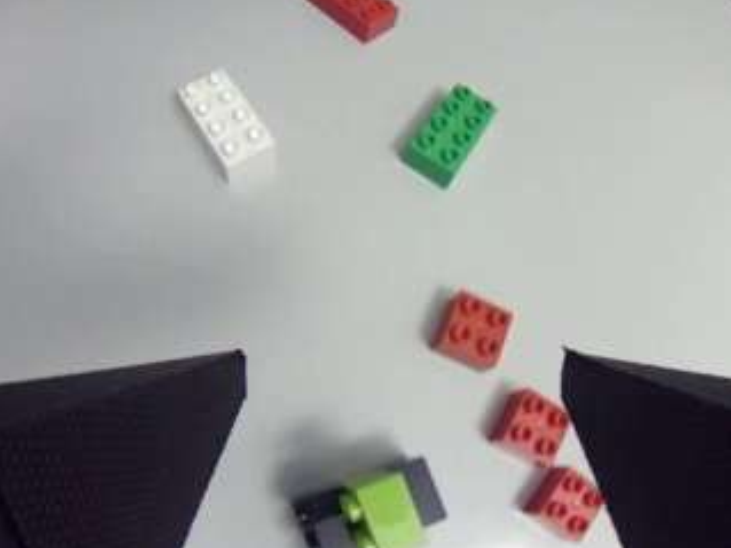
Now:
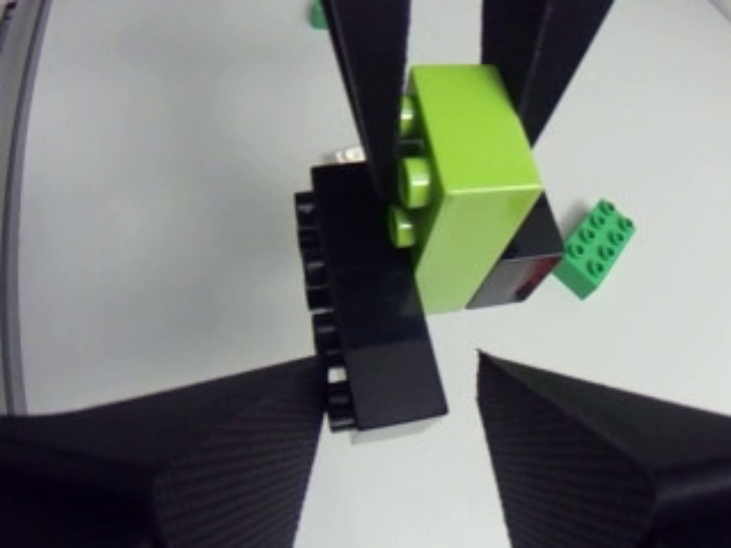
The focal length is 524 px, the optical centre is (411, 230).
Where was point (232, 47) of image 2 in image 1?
[84, 7]
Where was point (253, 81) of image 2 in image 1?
[104, 36]
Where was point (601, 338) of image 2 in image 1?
[466, 224]
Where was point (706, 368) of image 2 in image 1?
[592, 242]
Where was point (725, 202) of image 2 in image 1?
[608, 71]
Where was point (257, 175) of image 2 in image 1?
[113, 125]
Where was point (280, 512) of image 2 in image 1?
on the gripper
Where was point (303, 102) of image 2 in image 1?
[151, 44]
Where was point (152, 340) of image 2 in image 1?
[40, 300]
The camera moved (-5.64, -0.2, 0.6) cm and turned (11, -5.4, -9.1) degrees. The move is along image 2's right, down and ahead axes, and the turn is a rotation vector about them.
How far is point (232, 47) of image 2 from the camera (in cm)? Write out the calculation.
Same point in image 1: (84, 7)
Lens distortion: too large to triangulate
Depth ≈ 35.0 cm
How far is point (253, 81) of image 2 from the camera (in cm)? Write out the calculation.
Same point in image 1: (104, 36)
Lens distortion: too large to triangulate
Depth ≈ 33.5 cm
